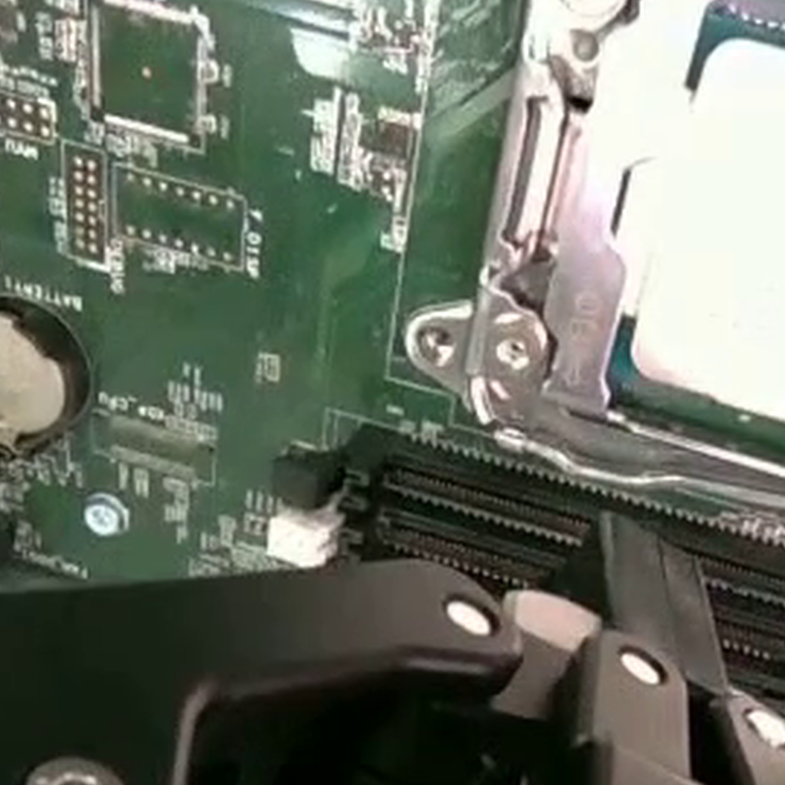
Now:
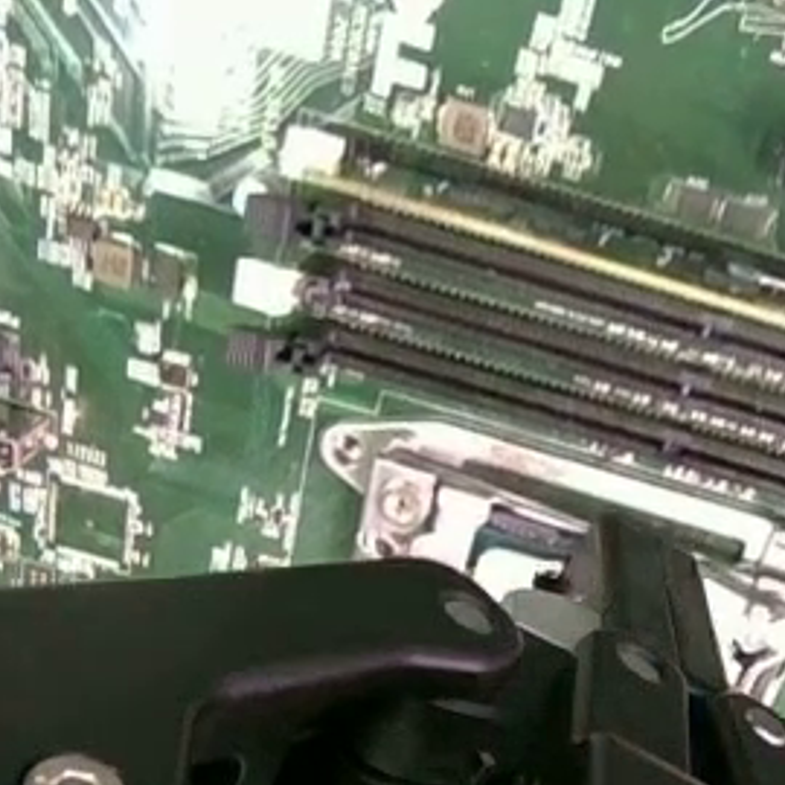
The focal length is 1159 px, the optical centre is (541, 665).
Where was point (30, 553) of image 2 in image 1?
[71, 130]
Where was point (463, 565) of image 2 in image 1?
[683, 76]
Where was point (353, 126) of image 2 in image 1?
out of view
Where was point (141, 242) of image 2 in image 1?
out of view
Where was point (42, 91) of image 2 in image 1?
out of view
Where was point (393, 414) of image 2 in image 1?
out of view
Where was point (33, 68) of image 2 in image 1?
out of view
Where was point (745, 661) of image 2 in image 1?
out of view
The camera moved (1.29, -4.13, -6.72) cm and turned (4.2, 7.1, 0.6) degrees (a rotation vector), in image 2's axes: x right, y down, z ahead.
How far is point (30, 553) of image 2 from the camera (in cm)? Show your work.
In image 1: (71, 130)
Lens distortion: too large to triangulate
Depth ≈ 22.4 cm
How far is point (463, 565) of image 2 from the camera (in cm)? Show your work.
In image 1: (683, 76)
Lens distortion: small
Without the rotation = (683, 76) rotated by (-4.2, -7.1, -0.6) degrees = (531, 182)
Shift in y = 182 - 565 = -383 px
Pixels from centre = 182 - 665 = -483 px
Depth = (focal length × move down - pixels from centre × move ahead) / shift = (1159 × (-4.13) - (-483) × (-6.72)) / (-383) = (-4786.67 - 3245.76) / (-383) = -8032.43 / (-383) = 21.0 cm
